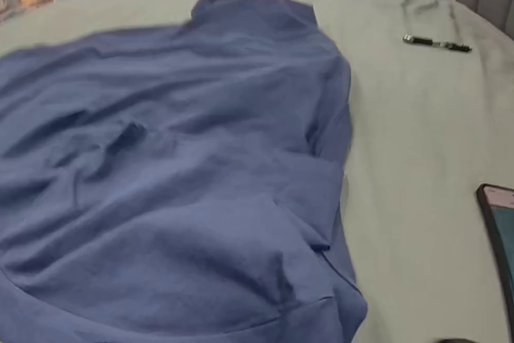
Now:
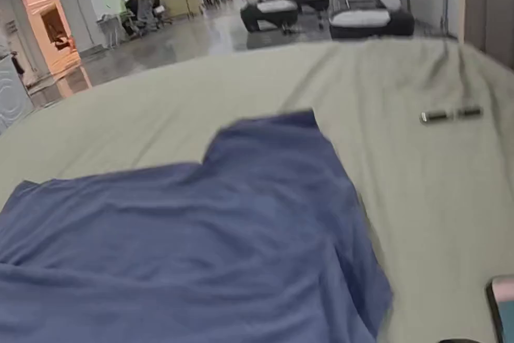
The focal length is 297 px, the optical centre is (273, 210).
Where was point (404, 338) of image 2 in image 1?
[382, 229]
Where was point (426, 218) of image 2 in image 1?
[409, 116]
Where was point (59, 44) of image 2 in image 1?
out of view
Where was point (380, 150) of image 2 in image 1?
[360, 54]
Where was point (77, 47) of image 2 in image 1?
out of view
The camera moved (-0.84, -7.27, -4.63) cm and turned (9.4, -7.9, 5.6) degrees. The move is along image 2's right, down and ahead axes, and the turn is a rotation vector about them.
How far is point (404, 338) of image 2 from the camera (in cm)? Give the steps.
Same point in image 1: (382, 229)
Lens distortion: too large to triangulate
Depth by eye ≈ 21.7 cm
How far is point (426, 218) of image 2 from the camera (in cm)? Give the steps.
Same point in image 1: (409, 116)
Lens distortion: too large to triangulate
Depth by eye ≈ 30.3 cm
